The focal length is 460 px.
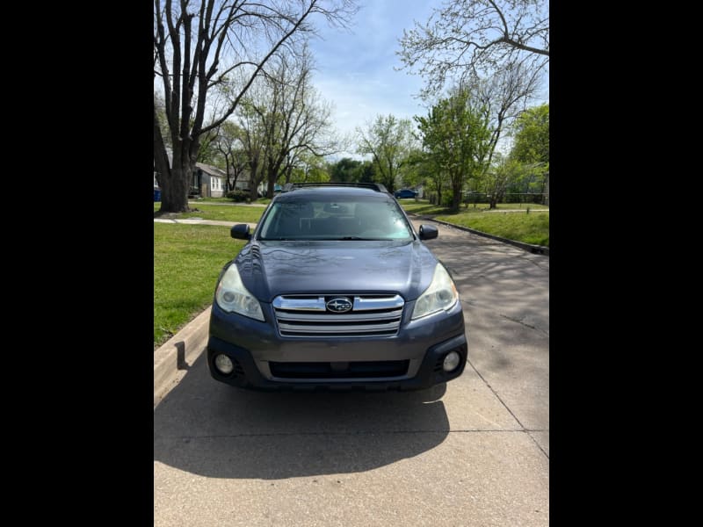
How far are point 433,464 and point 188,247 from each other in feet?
32.4

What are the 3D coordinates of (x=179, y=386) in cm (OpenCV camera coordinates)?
(-145, 104, 387)

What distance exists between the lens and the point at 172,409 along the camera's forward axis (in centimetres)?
346

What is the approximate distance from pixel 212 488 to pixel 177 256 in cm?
792

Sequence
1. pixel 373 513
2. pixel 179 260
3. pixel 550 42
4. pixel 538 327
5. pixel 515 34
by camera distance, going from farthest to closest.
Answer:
pixel 515 34 → pixel 179 260 → pixel 538 327 → pixel 373 513 → pixel 550 42

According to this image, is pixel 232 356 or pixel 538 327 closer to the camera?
pixel 232 356

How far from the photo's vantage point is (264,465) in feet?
9.00

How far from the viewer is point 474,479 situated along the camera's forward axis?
261 centimetres

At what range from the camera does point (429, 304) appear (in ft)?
10.7

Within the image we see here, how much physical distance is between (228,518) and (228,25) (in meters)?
22.2

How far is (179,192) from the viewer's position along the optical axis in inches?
902

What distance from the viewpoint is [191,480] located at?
261cm

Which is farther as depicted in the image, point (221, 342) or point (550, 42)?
point (221, 342)

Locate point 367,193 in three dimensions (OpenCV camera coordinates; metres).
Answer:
(0.19, -0.83, 5.44)

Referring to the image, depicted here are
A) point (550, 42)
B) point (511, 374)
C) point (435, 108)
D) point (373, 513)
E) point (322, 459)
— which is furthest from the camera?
point (435, 108)

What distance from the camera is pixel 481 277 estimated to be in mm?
9156

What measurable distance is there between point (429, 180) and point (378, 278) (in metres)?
43.2

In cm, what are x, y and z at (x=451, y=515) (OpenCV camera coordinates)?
(50, 127, 230)

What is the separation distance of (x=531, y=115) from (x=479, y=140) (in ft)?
11.4

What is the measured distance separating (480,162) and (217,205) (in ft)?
68.1

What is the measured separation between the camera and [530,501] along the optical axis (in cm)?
240

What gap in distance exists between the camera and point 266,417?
335 centimetres

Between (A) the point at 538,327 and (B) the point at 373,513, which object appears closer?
(B) the point at 373,513
